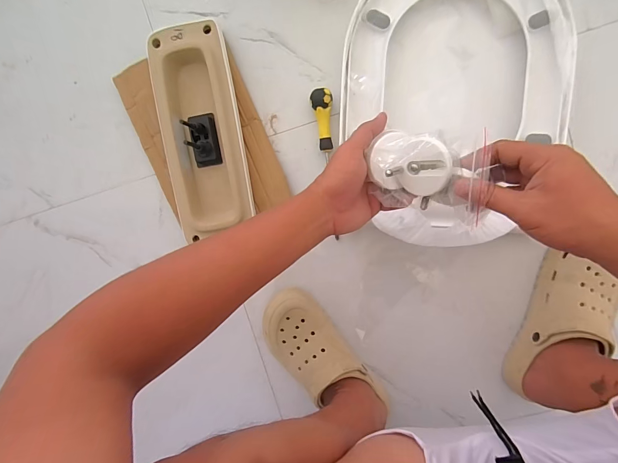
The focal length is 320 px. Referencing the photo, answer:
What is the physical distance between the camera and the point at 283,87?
20.59 inches

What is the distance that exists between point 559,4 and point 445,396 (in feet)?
2.039

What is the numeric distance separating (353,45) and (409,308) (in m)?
0.432

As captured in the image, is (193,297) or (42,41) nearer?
(193,297)

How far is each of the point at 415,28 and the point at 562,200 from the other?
1.155ft

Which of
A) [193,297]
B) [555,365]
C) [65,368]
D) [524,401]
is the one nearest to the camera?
[65,368]

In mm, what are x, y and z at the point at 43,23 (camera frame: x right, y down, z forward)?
(-414, -324, 506)

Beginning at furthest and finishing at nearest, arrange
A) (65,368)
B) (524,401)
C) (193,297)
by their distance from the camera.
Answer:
1. (524,401)
2. (193,297)
3. (65,368)

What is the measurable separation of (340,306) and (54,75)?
59.8cm

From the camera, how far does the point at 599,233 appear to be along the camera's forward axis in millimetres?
246

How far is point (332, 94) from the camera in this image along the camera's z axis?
516 millimetres

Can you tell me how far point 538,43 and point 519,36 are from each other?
0.028 metres

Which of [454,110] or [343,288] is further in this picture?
[343,288]

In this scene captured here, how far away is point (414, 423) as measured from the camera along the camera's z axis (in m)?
0.559

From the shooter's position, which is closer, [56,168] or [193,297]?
[193,297]

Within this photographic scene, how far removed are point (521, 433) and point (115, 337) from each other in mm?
439

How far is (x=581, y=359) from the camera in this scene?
1.434 feet

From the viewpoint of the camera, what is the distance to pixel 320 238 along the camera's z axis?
0.345 meters

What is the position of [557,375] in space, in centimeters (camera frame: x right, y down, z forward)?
(35.2, 20.4, 45.9)

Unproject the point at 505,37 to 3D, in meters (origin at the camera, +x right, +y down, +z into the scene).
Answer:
(0.284, -0.281, 0.468)

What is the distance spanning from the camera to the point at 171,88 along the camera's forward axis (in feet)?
1.577

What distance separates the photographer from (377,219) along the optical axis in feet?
1.646

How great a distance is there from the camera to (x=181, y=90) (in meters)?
0.485
